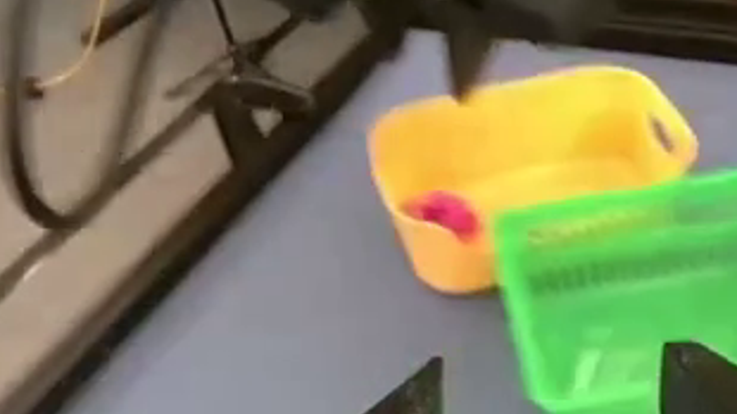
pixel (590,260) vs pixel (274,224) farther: pixel (274,224)
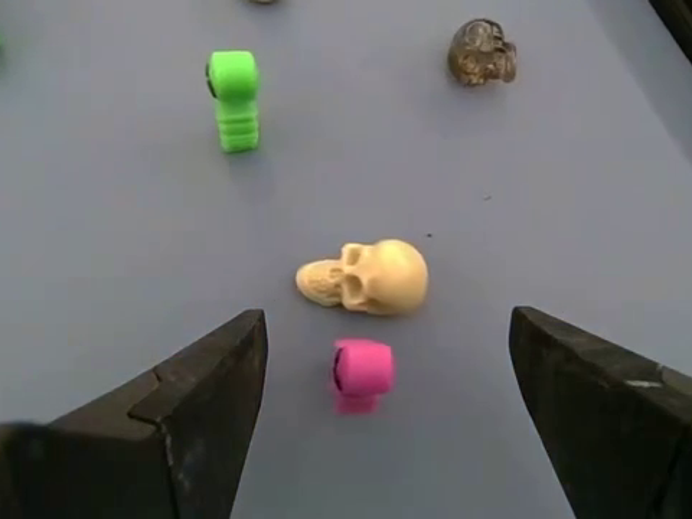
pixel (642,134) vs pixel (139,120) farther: pixel (642,134)
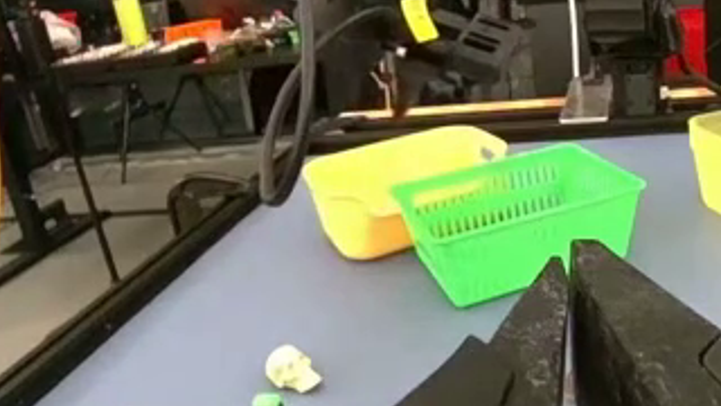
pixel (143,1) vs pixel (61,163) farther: pixel (61,163)
